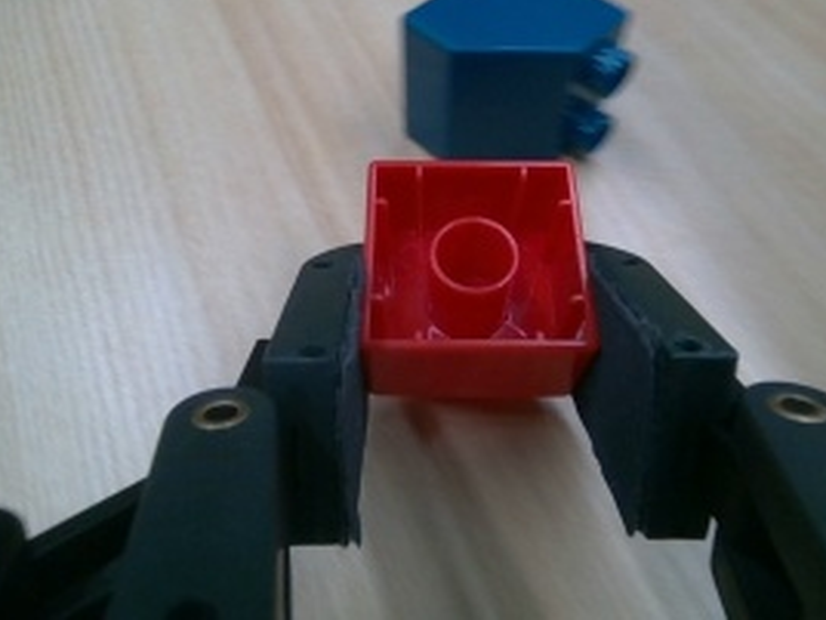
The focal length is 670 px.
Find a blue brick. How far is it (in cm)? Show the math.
Pixel: (510, 53)
Edge pixels: (405, 53), (627, 53)
Apparent size = 627 - 405 = 222 px
Real size ≈ 4.1 cm
Depth = focal length × real size / apparent size = 670 × 4.1 / 222 = 12.4 cm
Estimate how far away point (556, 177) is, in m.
0.095
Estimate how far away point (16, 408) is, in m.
0.114
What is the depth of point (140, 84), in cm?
15.6
